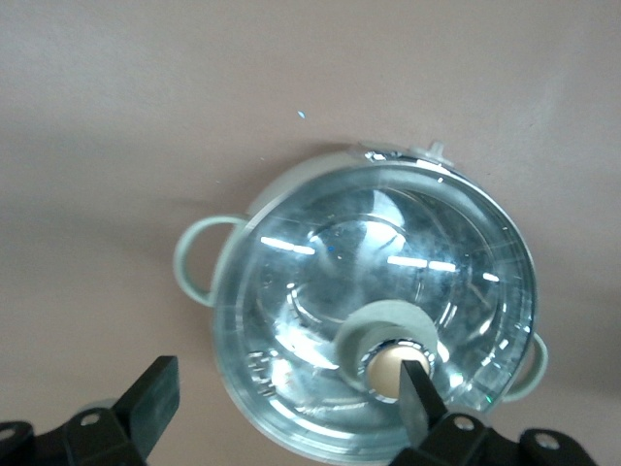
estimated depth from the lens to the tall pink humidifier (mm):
Tall pink humidifier not found.
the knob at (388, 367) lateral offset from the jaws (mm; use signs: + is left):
-54
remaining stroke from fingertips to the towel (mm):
Not in frame.
